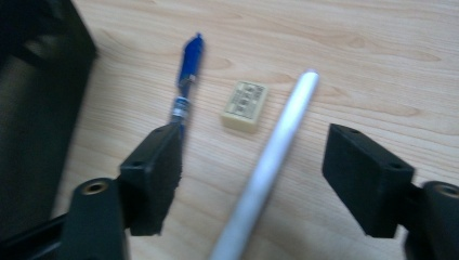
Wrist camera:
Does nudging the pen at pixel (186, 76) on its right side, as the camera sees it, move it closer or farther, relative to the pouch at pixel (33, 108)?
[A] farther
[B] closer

B

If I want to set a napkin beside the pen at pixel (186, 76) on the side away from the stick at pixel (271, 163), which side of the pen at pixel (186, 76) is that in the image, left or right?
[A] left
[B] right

A

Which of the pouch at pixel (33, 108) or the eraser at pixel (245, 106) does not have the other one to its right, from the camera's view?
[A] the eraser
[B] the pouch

A

